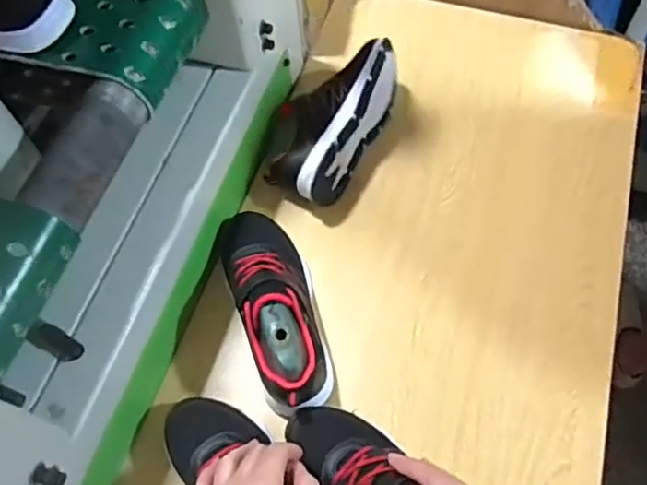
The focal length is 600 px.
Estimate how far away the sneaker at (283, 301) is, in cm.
64.9
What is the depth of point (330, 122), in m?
0.720
